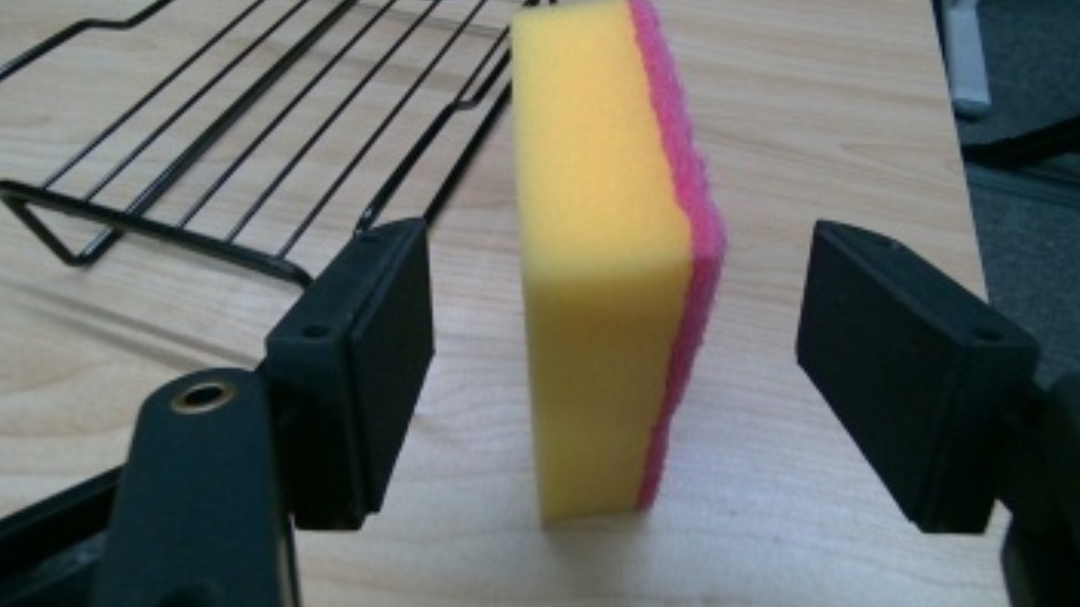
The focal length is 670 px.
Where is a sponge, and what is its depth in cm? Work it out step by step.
Location: (612, 246)
Opposite edges: (524, 262), (723, 251)
Apparent size = √((723 − 524)² + (262 − 251)²) = 199 px
Actual size ≈ 2.8 cm
Distance = focal length × actual size / apparent size = 670 × 2.8 / 199 = 9.4 cm
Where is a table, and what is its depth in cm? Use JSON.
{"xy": [820, 75], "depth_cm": 29.6}
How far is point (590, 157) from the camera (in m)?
0.105
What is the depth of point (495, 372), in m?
0.204
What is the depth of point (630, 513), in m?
0.177
